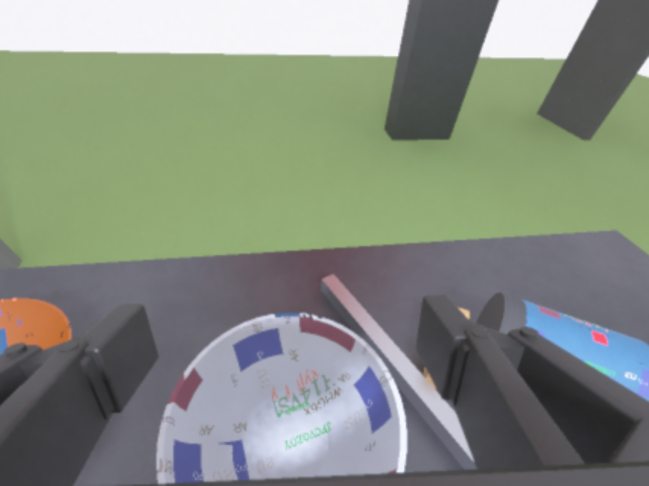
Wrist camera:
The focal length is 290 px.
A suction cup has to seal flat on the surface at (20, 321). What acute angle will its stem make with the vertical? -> 46 degrees
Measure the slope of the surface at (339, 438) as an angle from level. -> 40 degrees
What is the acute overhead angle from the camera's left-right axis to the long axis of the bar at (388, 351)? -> 57 degrees
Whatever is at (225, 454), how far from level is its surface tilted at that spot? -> 46 degrees
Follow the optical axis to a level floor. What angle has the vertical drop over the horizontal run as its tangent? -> 41 degrees
